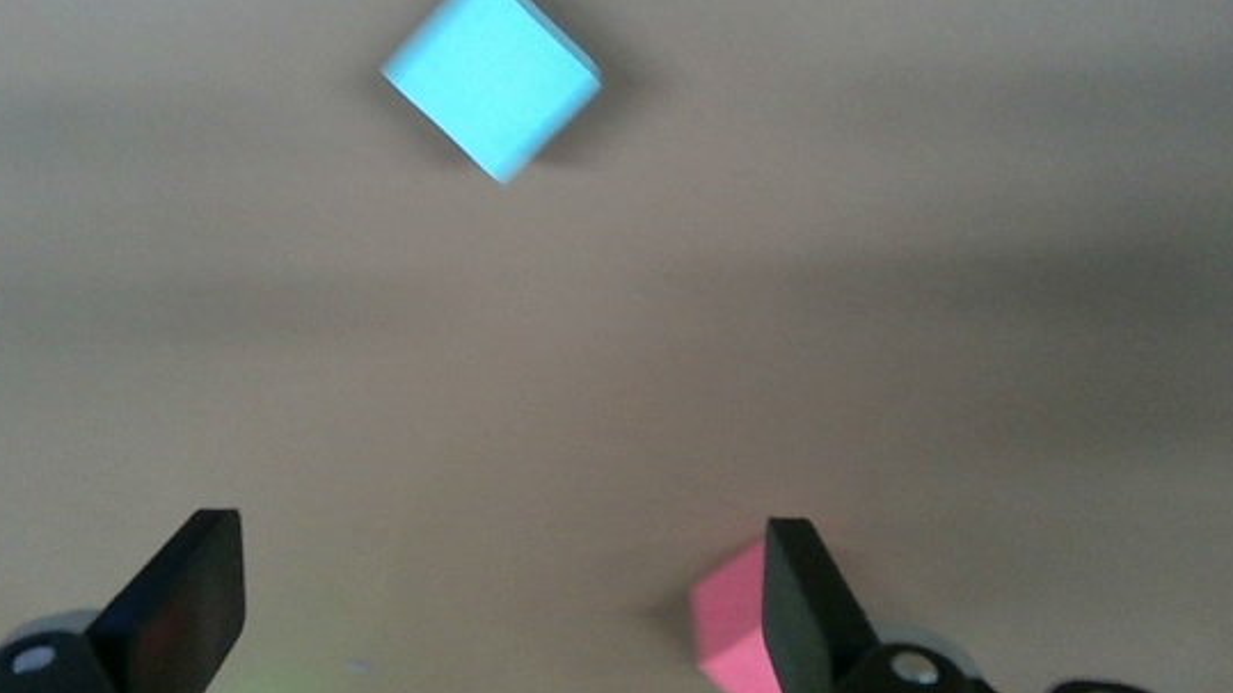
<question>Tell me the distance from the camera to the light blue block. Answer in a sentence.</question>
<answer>The distance from the camera to the light blue block is 351 mm.</answer>
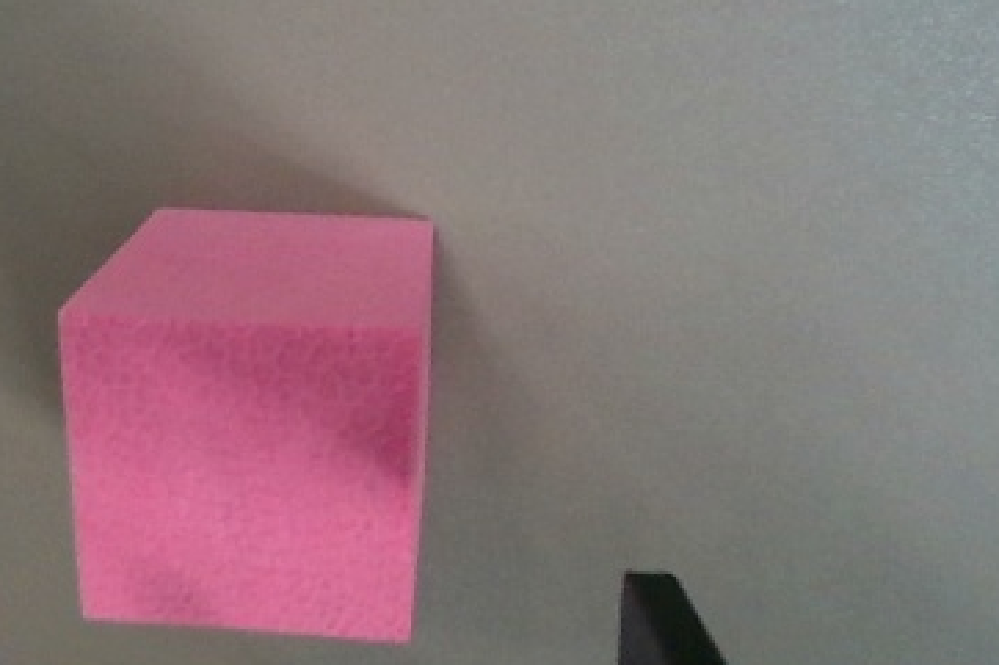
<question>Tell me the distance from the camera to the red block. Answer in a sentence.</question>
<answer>The distance from the camera to the red block is 169 mm.</answer>
